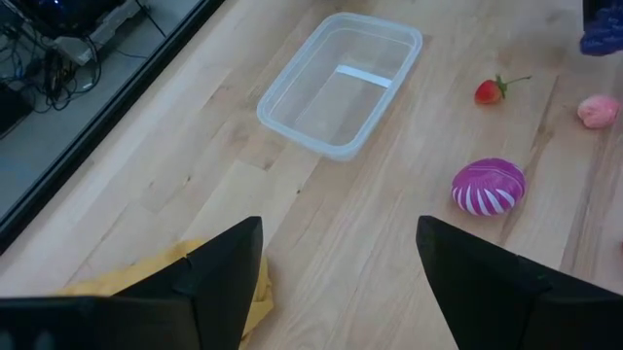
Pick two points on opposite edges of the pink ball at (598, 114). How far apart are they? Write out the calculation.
Actual size ~ 2.9 cm
Opposite edges: (598, 95), (598, 127)
Size in pixels = 127 - 95 = 32 px
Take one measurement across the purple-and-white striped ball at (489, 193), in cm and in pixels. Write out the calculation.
Actual size ~ 4.9 cm
Opposite edges: (489, 158), (489, 215)
Size in pixels = 215 - 158 = 57 px
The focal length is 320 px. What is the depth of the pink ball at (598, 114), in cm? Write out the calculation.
Distance from the camera = focal length * actual size / size in pixels = 320 * 2.9 / 32 = 29.0 cm
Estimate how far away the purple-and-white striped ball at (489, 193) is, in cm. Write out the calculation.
Distance from the camera = focal length * actual size / size in pixels = 320 * 4.9 / 57 = 27.5 cm
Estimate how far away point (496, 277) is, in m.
0.07
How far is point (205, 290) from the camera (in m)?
0.06
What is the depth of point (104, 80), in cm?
199.3
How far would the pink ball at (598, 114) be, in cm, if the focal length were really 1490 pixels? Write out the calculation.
Distance from the camera = focal length * actual size / size in pixels = 1490 * 2.9 / 32 = 135.0 cm
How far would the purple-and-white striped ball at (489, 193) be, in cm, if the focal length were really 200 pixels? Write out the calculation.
Distance from the camera = focal length * actual size / size in pixels = 200 * 4.9 / 57 = 17.2 cm
